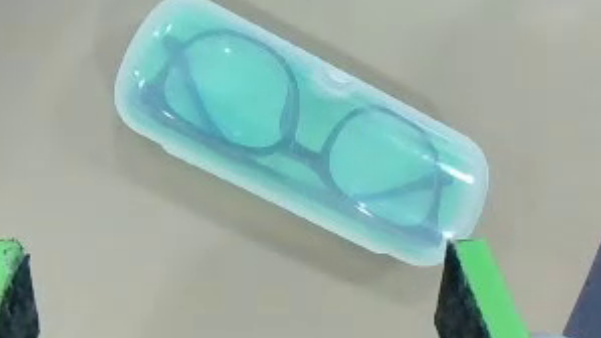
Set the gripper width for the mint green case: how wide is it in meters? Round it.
0.06
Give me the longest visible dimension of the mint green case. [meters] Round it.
0.16
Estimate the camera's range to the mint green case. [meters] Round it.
0.29
